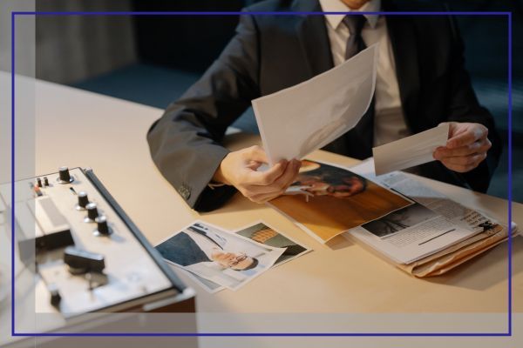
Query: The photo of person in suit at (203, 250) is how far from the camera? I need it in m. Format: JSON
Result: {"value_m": 1.53}
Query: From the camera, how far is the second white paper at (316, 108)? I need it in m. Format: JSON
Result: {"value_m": 1.49}
